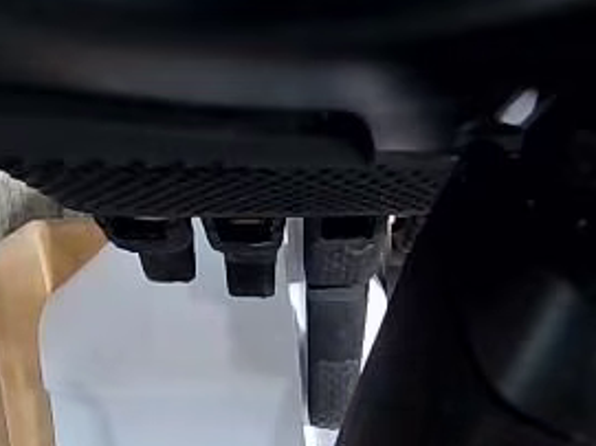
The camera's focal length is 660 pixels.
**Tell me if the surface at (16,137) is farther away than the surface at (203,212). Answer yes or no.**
No.

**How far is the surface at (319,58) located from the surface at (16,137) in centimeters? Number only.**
3.1

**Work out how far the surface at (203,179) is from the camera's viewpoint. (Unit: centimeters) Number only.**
9.0

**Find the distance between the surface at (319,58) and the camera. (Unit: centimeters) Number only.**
5.8

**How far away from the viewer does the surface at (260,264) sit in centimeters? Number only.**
17.8

